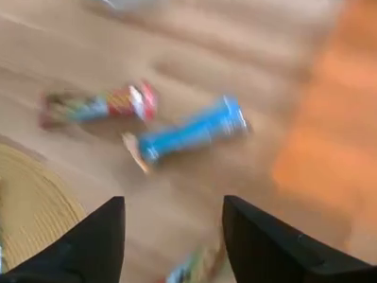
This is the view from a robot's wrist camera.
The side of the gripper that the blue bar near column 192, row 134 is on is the right.
